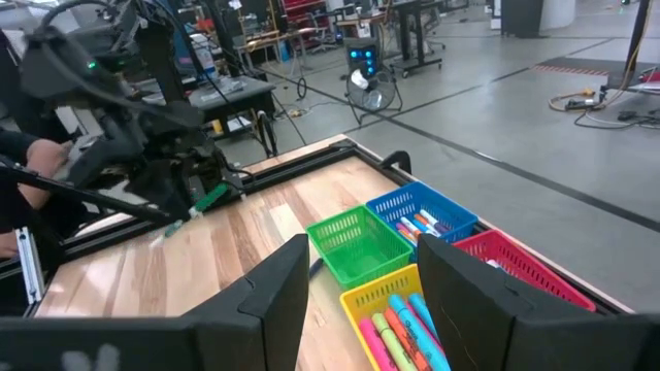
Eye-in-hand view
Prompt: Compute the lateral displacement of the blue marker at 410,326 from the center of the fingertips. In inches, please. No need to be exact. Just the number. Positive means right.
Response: +3

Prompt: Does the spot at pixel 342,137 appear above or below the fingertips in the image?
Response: above

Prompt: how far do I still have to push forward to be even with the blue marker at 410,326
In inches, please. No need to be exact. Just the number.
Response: 8

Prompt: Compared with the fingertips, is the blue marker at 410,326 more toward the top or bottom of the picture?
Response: bottom

